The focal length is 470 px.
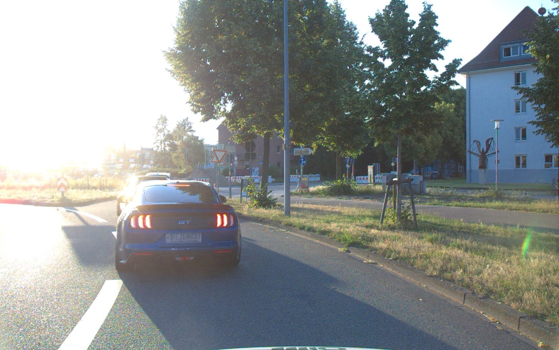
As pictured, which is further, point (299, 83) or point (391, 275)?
point (299, 83)

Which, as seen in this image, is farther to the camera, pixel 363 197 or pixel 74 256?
pixel 363 197

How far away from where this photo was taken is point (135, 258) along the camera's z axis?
6.47m

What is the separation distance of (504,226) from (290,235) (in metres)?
5.36

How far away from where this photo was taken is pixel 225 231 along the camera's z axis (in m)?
6.69

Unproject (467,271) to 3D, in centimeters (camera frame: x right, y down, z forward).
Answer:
(268, 138, 687)

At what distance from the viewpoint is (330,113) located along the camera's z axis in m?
18.2

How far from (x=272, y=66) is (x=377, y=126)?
7.29 metres

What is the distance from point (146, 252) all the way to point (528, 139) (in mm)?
49394

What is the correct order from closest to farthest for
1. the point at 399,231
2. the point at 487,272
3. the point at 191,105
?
the point at 487,272 → the point at 399,231 → the point at 191,105

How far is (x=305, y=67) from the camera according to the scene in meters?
18.7

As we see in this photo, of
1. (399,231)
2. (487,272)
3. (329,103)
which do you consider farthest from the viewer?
(329,103)

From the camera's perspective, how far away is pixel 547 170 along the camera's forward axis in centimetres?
4684

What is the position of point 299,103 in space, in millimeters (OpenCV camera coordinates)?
(608, -2611, 18894)

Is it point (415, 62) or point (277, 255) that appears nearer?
point (277, 255)

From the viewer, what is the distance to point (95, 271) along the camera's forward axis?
282 inches

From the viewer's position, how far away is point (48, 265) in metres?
7.72

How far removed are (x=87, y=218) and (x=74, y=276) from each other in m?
9.72

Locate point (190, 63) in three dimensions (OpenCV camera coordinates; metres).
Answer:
(-3.74, -4.16, 18.83)

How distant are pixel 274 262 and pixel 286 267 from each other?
1.53ft

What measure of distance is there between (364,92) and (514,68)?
42.0 m

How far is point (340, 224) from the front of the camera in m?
12.4

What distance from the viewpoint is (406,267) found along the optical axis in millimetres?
7383
